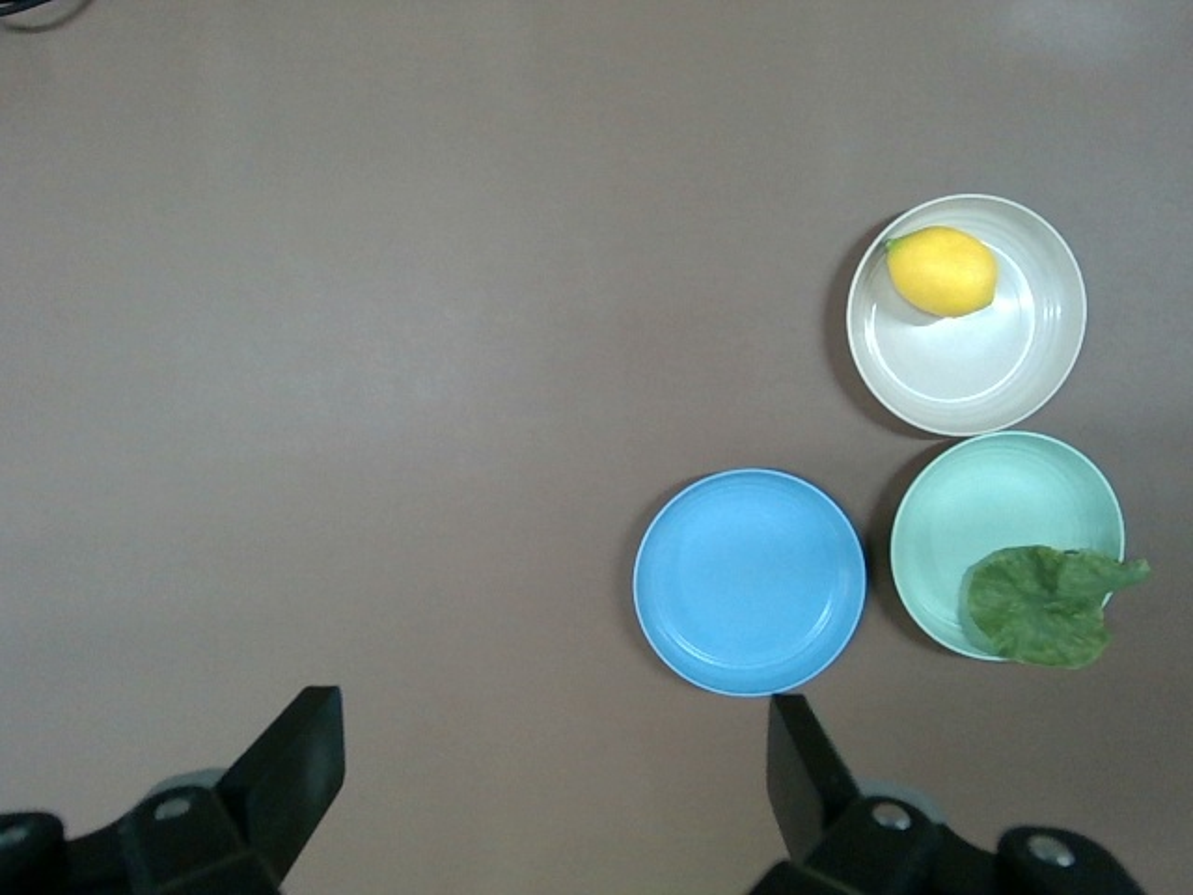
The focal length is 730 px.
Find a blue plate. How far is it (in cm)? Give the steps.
Location: (752, 567)
Opposite edges: (634, 595), (864, 569)
Apparent size = √((864 − 634)² + (595 − 569)²) = 231 px
Actual size ≈ 19.7 cm
Depth = focal length × actual size ÷ apparent size = 730 × 19.7 ÷ 231 = 62.3 cm
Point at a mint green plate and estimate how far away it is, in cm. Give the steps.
Location: (1003, 489)
Opposite edges: (906, 609), (1087, 460)
Apparent size = √((1087 − 906)² + (609 − 460)²) = 234 px
Actual size ≈ 19.6 cm
Depth = focal length × actual size ÷ apparent size = 730 × 19.6 ÷ 234 = 61.1 cm
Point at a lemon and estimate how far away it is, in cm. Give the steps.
Location: (942, 269)
Opposite edges: (941, 226), (941, 316)
Apparent size = 316 − 226 = 90 px
Actual size ≈ 6.8 cm
Depth = focal length × actual size ÷ apparent size = 730 × 6.8 ÷ 90 = 55.2 cm
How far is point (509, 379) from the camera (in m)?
0.63
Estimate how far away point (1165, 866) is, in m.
0.65
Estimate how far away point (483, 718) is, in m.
0.66
